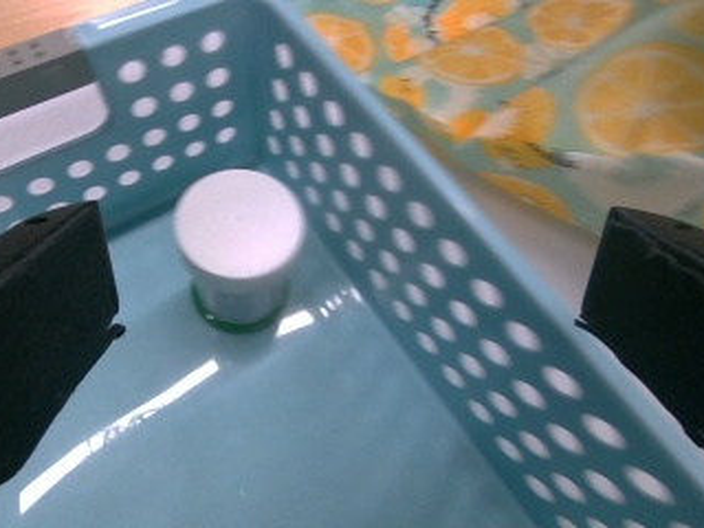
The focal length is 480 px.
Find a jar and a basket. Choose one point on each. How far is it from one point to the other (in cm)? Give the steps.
Jar: at (240, 243), depth ~ 14.9 cm
Basket: at (423, 298), depth ~ 16.4 cm
Gap across the image ~ 6.3 cm
Depth gap = 16.4 - 14.9 = 1.5 cm
Straight-line distance = sqrt(gap across the image**2 + depth gap**2) = sqrt(6.3**2 + 1.5**2) = 6.5 cm
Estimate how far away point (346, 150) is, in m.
0.162
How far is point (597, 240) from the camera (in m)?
0.229
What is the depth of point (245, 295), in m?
0.162
